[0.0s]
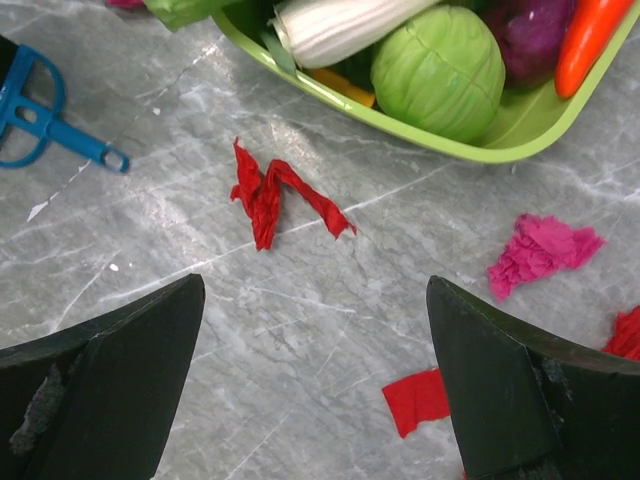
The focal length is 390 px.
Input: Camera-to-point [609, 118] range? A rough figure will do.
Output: 0.33 metres
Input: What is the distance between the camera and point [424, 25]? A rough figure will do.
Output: 0.25 metres
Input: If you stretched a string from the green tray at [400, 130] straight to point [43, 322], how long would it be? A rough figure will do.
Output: 0.35 metres
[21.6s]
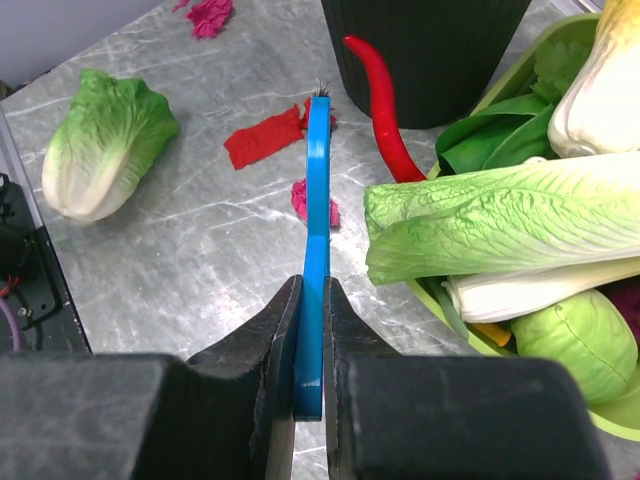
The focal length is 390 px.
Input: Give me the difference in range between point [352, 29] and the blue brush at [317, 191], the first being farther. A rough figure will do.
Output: 0.18 metres
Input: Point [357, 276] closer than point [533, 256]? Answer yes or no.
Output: no
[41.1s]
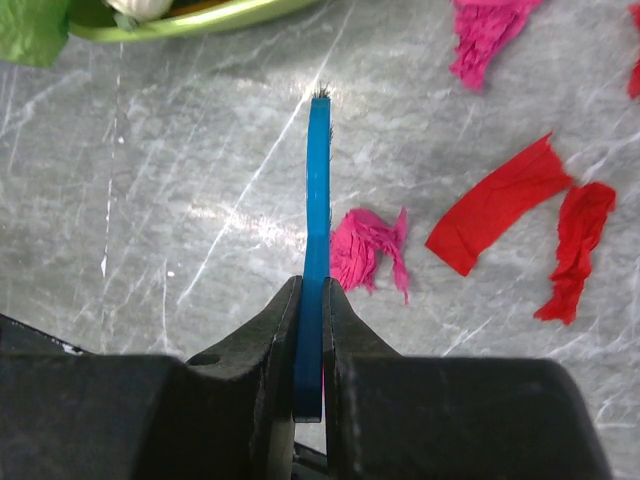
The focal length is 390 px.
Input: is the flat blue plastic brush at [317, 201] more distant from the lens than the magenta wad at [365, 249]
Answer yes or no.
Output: no
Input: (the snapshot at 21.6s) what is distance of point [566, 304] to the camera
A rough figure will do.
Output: 0.32 metres
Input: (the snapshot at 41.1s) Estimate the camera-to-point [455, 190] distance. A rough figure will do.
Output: 0.31 metres
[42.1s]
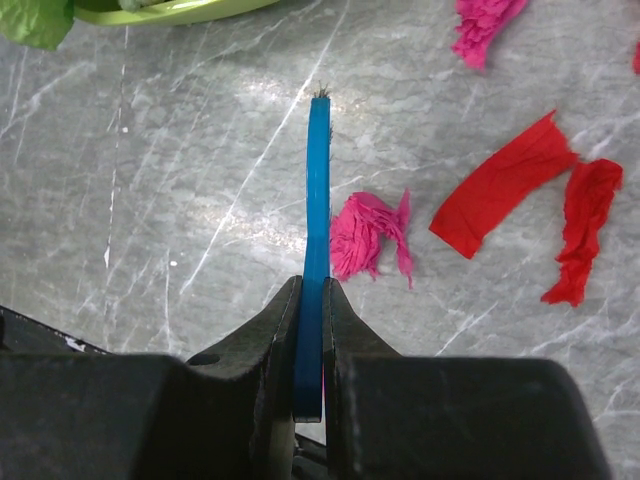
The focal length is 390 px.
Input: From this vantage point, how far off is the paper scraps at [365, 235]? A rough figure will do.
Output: 0.32 metres
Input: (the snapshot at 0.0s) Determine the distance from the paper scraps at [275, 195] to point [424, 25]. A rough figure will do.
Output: 0.16 metres
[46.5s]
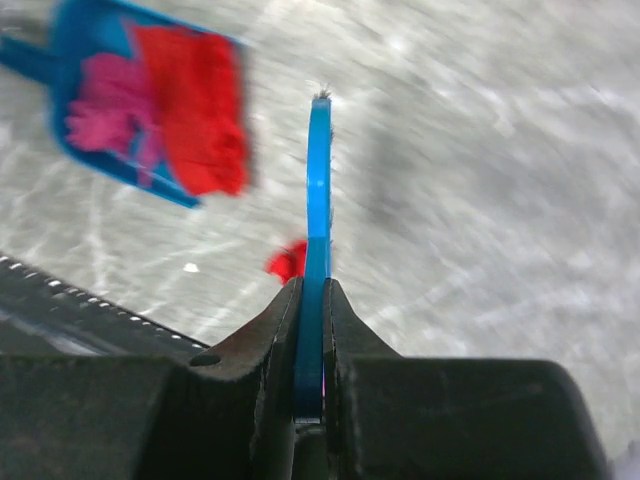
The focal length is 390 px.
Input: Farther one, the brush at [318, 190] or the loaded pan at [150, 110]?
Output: the loaded pan
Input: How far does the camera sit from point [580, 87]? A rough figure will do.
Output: 0.24 metres
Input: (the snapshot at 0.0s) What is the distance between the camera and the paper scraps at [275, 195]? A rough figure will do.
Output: 0.32 metres
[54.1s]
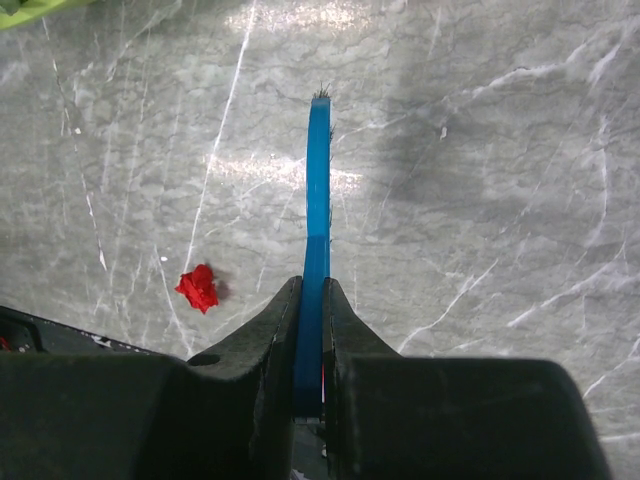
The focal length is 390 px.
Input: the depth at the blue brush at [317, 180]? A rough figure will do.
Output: 0.15 metres
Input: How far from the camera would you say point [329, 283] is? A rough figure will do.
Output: 0.13 metres
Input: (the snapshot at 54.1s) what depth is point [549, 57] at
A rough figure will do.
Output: 0.23 metres
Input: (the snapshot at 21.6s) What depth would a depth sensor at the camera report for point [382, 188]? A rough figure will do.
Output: 0.31 metres
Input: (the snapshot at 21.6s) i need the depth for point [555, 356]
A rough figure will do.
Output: 0.30 metres
